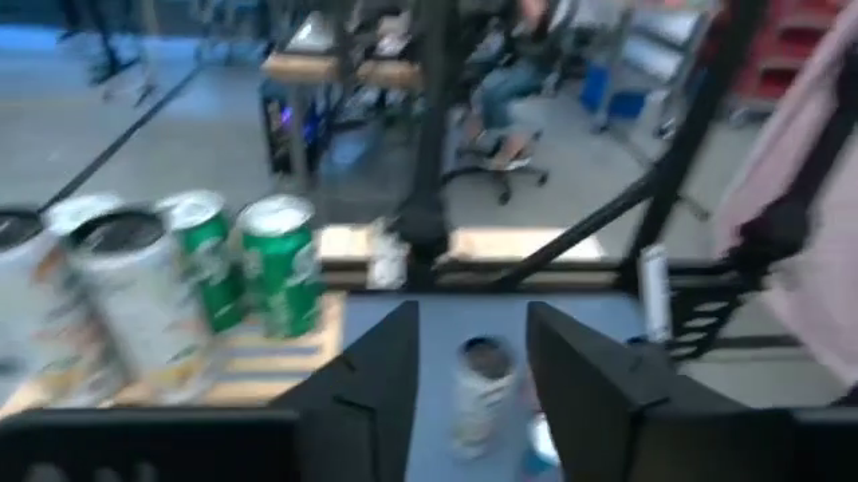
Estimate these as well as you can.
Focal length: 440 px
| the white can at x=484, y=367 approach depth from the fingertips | 26.4 centimetres |
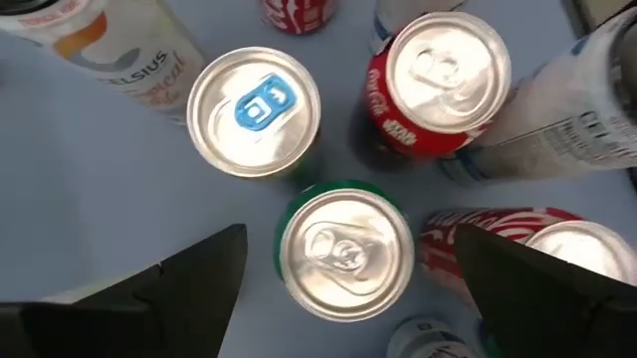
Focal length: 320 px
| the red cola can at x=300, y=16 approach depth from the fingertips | 17.1 centimetres |
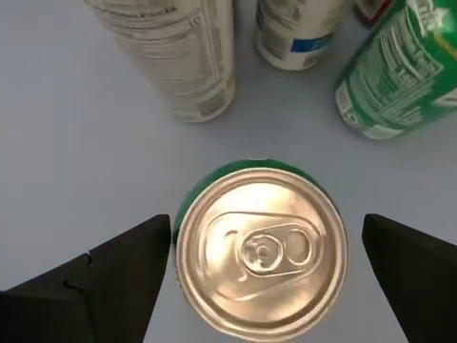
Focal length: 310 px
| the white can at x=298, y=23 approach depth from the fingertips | 8.9 centimetres |
